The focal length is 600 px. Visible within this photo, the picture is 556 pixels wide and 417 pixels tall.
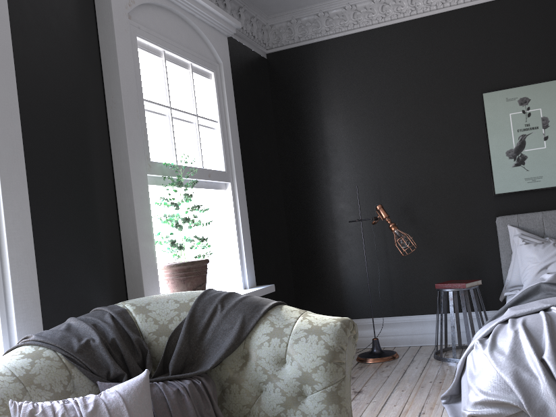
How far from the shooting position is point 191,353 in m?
2.75

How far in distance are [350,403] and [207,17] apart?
149 inches

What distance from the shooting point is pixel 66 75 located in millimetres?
3729

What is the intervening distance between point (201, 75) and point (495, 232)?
3.39 metres

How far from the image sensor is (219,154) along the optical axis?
17.8 ft

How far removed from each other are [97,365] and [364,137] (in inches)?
187

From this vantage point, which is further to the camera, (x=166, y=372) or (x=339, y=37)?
(x=339, y=37)

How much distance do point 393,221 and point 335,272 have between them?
2.91 feet

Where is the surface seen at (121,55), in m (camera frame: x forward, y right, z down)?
(4.07, -1.06, -1.03)

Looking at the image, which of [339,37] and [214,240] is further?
[339,37]

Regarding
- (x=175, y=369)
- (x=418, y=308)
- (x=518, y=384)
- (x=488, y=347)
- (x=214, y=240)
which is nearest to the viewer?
(x=175, y=369)

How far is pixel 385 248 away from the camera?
6.62 metres

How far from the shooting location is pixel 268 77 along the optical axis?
23.4 feet

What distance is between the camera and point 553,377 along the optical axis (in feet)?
11.1

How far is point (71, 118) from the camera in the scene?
12.2 ft

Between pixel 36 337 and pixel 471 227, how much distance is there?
4873 millimetres

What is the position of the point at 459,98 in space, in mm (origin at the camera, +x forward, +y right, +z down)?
(6345, 1923, -1158)

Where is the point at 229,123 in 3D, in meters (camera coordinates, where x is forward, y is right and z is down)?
(5.57, -0.45, -0.78)

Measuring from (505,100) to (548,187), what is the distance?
989 mm

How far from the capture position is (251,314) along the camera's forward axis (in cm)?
282

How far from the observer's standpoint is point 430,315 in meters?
6.44

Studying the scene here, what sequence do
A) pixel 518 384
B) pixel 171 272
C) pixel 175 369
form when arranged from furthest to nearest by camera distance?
pixel 171 272 → pixel 518 384 → pixel 175 369

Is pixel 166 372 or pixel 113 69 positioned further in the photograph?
pixel 113 69
